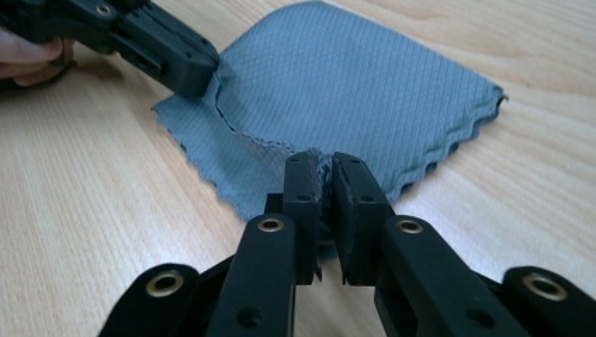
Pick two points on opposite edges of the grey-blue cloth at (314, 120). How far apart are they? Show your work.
Real size ≈ 11.5 cm
Edges: (220, 197), (413, 42)
Size in pixels = √((413 - 220)² + (197 - 42)²) = 248 px
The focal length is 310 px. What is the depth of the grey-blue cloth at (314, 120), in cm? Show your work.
Distance = focal length × real size / size in pixels = 310 × 11.5 / 248 = 14.4 cm
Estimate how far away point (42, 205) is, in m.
0.142
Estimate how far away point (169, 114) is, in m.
0.155
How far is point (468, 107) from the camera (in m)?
0.122
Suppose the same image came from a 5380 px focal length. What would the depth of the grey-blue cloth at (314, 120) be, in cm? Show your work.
Distance = focal length × real size / size in pixels = 5380 × 11.5 / 248 = 249.5 cm
